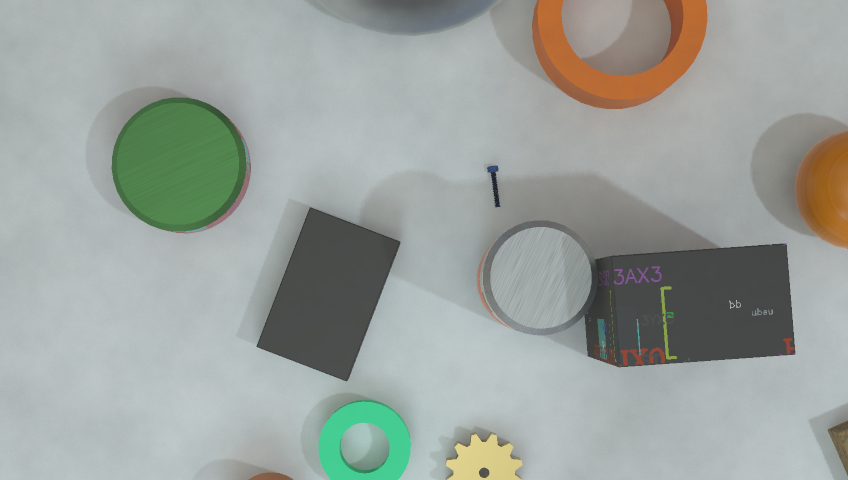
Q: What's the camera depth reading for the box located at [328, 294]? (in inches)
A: That's 38.6 inches.
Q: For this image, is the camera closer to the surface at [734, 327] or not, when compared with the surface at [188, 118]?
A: Yes.
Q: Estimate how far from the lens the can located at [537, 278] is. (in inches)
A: Its depth is about 34.7 inches.
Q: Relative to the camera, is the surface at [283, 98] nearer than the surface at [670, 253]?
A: No.
